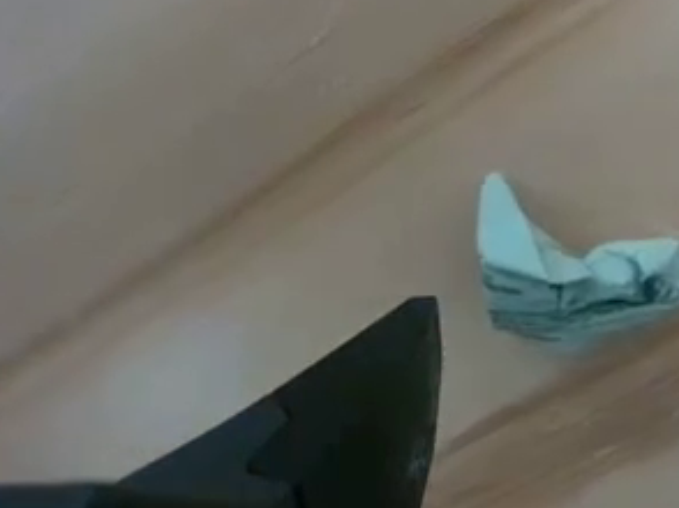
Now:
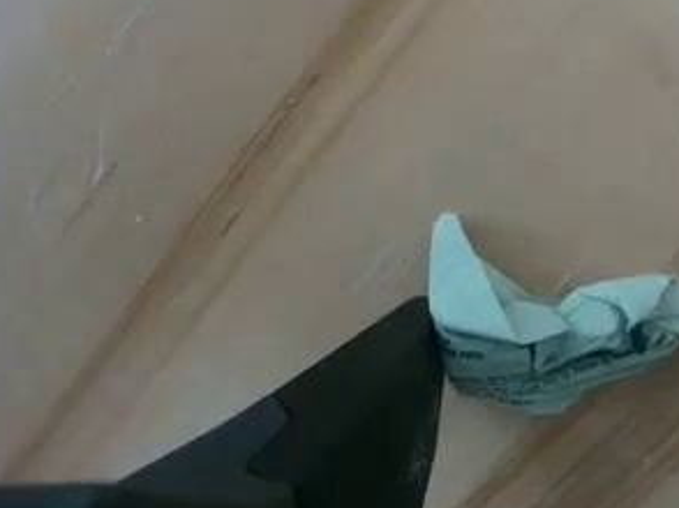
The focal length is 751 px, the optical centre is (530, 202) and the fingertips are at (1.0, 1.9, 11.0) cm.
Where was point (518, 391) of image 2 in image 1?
[545, 327]
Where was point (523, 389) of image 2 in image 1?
[549, 325]
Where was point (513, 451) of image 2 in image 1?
[537, 379]
